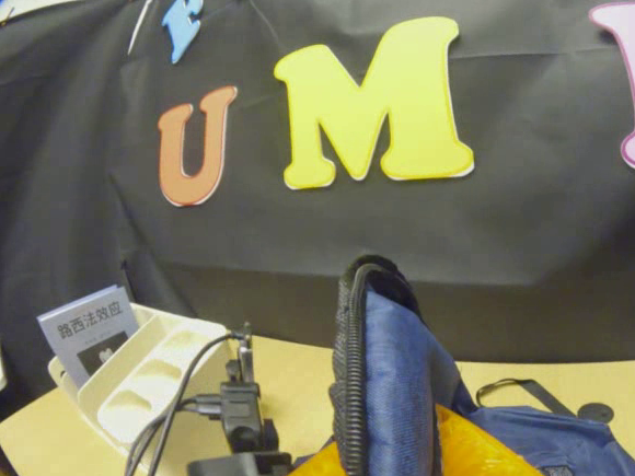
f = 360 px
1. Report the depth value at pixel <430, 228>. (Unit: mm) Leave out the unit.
554
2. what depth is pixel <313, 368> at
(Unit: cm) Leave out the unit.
64.0
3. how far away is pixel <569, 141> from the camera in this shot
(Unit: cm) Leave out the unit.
40.8
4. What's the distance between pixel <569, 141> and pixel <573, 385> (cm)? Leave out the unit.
43.0
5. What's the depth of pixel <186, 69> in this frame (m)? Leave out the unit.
0.829
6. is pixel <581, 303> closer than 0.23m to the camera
No.
